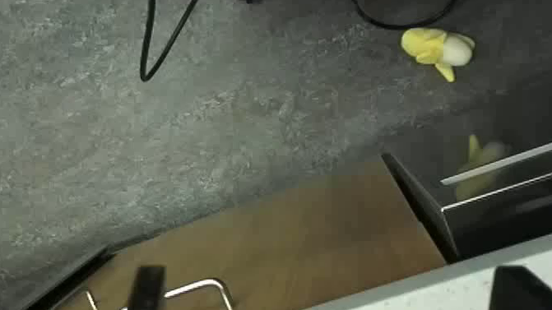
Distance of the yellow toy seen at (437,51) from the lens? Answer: It's about 1170 mm away.
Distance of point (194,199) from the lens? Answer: It's about 1282 mm away.
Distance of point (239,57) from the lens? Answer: It's about 1239 mm away.
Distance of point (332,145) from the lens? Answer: It's about 1244 mm away.
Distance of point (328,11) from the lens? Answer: It's about 1213 mm away.
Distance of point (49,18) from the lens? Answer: It's about 1263 mm away.
